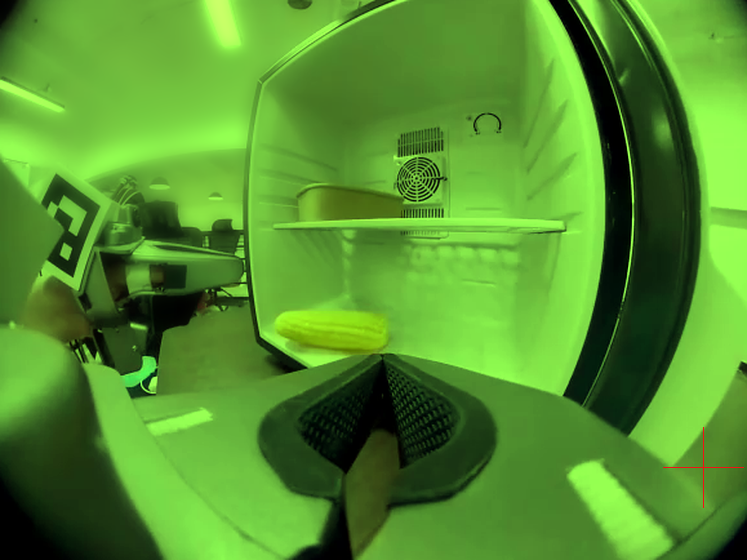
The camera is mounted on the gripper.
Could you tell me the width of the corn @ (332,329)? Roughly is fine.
5 centimetres.
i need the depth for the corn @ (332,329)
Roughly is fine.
23 centimetres.
